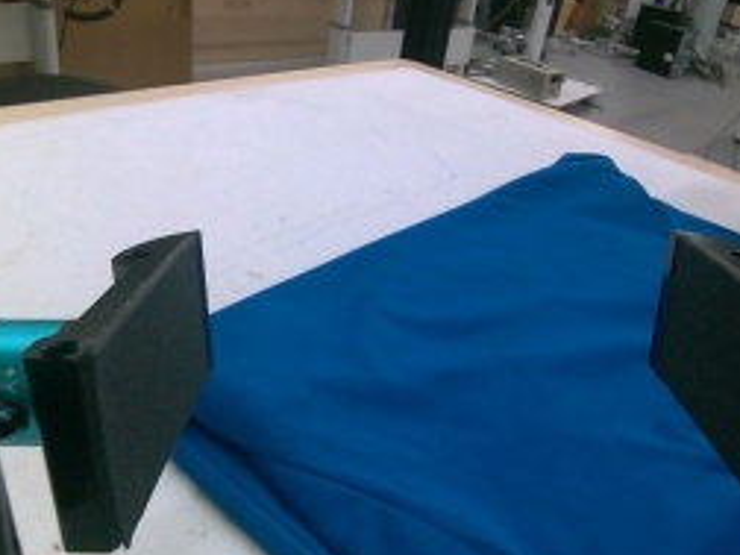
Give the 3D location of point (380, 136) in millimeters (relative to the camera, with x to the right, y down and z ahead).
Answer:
(8, -103, 463)

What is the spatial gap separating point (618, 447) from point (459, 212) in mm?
170

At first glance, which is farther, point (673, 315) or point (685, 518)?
point (685, 518)

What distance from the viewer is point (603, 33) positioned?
180.91 inches

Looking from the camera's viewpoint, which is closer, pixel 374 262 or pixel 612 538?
pixel 612 538

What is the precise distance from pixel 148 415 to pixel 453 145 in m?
0.42

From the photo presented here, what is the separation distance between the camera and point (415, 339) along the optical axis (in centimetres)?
25.5

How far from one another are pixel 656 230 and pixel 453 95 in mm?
272

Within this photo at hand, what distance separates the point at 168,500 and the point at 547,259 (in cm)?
22.3

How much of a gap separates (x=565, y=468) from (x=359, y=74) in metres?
0.47

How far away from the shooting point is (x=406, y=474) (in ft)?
0.64

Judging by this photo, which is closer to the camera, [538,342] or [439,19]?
[538,342]

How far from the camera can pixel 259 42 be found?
2884mm

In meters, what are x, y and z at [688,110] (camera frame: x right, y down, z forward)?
(1.787, -0.940, 3.519)

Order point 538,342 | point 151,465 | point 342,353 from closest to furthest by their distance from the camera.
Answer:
point 151,465 → point 342,353 → point 538,342

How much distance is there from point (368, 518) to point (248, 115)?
34.4cm

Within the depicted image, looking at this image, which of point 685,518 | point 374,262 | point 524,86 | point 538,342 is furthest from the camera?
point 524,86

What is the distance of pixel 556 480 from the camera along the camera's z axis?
0.20 meters

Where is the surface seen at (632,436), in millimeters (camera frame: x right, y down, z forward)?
(93, 56, 226)

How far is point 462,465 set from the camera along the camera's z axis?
201 mm

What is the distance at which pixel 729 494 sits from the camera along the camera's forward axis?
20.9 cm

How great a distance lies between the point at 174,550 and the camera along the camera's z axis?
166mm

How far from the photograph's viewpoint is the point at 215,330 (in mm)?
238
